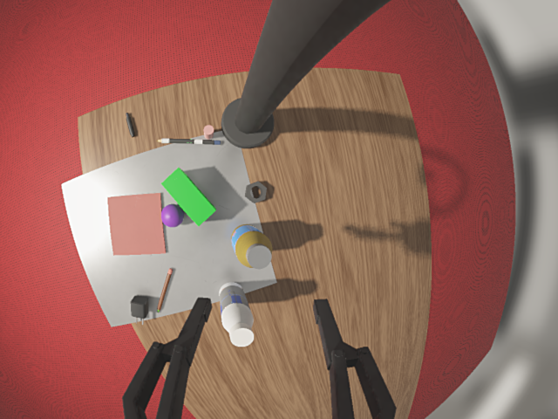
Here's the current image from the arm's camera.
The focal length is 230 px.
Are the gripper and the bottle seen at column 236, row 314 aligned to within 5 centimetres?
A. Yes B. No
B

Left or right: which way must the jaws travel to line up with the cap?
A. left B. right
A

How far away does the ball sit from the point where this was shot?
A. 21.4 centimetres B. 31.4 centimetres
B

Could you tell me how far to the left or right the tile seen at column 136, row 224 is from the fingers?
A. right by 22.2 centimetres B. left by 22.2 centimetres
B

To center the ball on the gripper's axis, what sideways and vertical motion is required?
A. right by 14.5 centimetres / up by 0.6 centimetres B. left by 14.5 centimetres / up by 0.6 centimetres
B

to get to the block seen at column 188, row 196, which way does the gripper go and how far on each axis
A. left by 11.3 centimetres / up by 3.5 centimetres / forward by 17.2 centimetres B. right by 11.3 centimetres / down by 3.5 centimetres / forward by 17.2 centimetres C. right by 11.3 centimetres / up by 3.5 centimetres / forward by 17.2 centimetres D. left by 11.3 centimetres / down by 3.5 centimetres / forward by 17.2 centimetres
A

Say which of the pen seen at column 164, row 289 and the bottle seen at column 251, row 246 is closer to the gripper's fingertips.
A. the bottle B. the pen
A

Determine if the end effector, advanced 20 centimetres along its pointing direction, would still be short of the bottle seen at column 236, row 314.
A. Yes B. No
B

